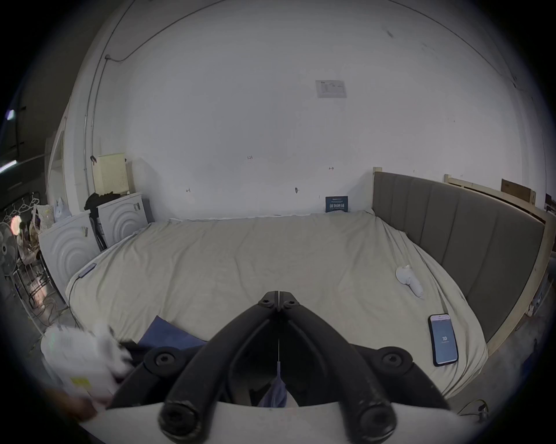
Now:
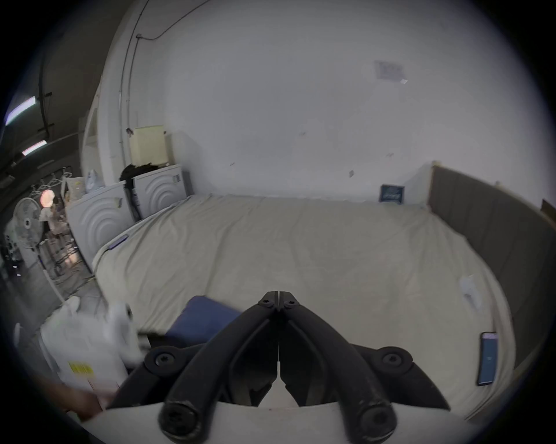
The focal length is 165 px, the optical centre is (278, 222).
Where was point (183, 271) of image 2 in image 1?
[146, 290]
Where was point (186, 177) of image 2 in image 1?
[147, 205]
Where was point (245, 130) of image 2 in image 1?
[197, 157]
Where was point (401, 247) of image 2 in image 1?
[338, 250]
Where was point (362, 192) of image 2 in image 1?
[308, 206]
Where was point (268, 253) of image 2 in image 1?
[216, 269]
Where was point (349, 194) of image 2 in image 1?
[297, 209]
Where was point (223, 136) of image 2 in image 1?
[178, 163]
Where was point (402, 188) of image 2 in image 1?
[346, 198]
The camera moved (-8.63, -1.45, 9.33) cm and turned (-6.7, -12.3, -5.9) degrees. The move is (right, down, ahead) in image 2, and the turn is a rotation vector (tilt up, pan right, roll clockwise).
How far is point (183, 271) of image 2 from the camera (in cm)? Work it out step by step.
Same point in image 1: (146, 290)
Lens distortion: too large to triangulate
Depth by eye ~ 49.2 cm
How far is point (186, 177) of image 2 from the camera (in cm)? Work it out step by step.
Same point in image 1: (147, 205)
Lens distortion: too large to triangulate
Depth by eye ~ 165.9 cm
